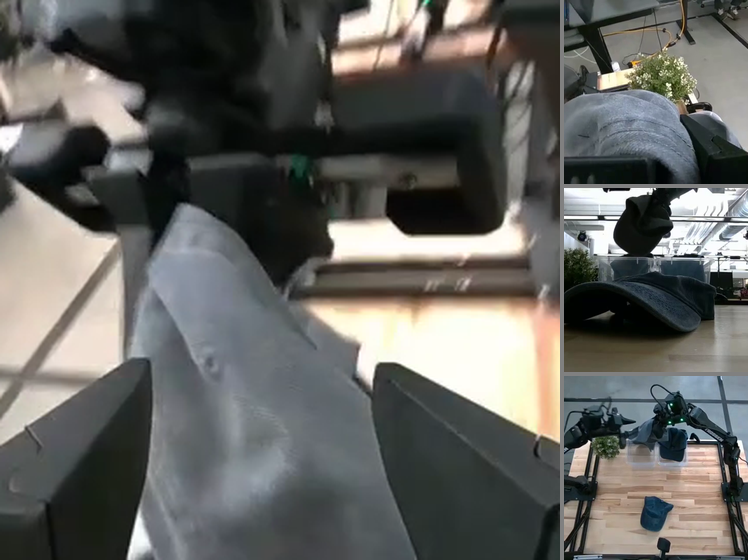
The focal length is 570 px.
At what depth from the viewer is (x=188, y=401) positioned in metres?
0.156

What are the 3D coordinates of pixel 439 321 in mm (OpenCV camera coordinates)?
(195, 51, 722)

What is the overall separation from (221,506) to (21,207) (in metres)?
3.681

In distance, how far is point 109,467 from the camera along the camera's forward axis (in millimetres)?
73

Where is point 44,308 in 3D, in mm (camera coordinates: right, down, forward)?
(-1059, 129, 2447)

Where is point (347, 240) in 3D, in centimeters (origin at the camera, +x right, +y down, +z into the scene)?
(9.9, -5.9, 87.8)

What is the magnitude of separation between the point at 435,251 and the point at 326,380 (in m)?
0.694

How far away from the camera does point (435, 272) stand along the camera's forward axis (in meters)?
0.765

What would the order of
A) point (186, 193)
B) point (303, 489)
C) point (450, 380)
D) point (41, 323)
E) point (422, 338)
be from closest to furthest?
point (303, 489)
point (186, 193)
point (450, 380)
point (422, 338)
point (41, 323)

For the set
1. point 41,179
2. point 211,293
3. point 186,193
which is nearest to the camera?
point 211,293

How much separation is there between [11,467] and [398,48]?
5.733 ft

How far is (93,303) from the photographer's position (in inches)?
95.61

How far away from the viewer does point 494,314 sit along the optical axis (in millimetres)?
717

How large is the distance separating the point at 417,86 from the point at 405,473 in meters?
0.101

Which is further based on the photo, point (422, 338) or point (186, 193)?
point (422, 338)

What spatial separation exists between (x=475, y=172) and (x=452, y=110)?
22 mm

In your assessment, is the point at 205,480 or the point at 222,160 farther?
the point at 222,160

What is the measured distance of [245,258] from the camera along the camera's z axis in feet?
0.571

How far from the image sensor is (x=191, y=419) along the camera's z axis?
0.153 meters

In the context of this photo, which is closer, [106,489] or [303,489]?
[106,489]

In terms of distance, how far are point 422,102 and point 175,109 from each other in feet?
0.284

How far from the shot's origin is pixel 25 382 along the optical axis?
81.66 inches

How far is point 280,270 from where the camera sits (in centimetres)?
20.2
